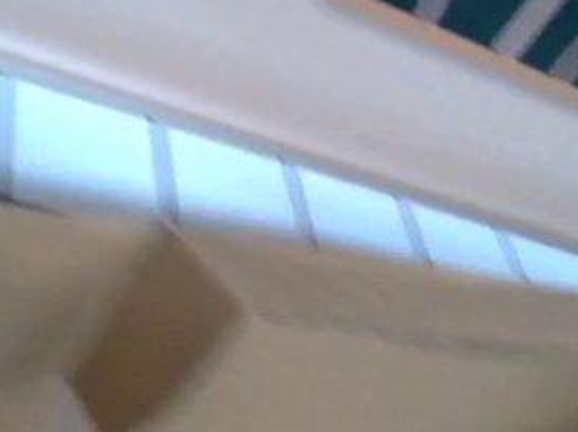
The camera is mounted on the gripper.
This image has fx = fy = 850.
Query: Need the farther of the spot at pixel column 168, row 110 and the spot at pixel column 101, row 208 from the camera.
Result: spot at pixel column 168, row 110
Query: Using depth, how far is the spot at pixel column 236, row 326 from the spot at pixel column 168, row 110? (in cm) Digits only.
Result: 35.5
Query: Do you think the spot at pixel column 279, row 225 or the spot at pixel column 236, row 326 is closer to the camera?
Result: spot at pixel column 236, row 326
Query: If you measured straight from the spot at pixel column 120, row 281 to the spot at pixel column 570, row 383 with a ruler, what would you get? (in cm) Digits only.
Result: 22.5
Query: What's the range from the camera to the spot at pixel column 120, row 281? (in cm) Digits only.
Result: 23.1
